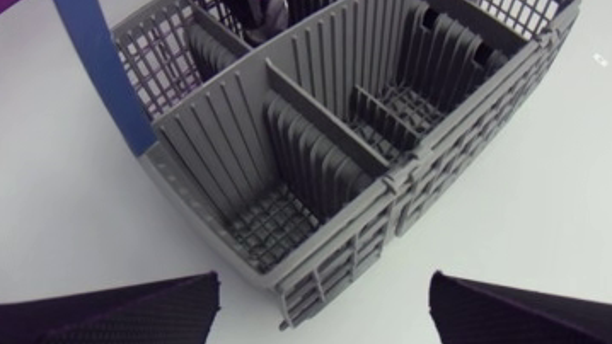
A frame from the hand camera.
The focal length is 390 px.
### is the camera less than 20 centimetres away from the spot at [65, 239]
No

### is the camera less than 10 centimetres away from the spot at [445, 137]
No

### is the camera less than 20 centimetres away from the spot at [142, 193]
No

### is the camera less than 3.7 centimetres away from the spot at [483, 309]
No

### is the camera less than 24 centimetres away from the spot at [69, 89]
No

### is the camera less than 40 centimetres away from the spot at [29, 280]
Yes

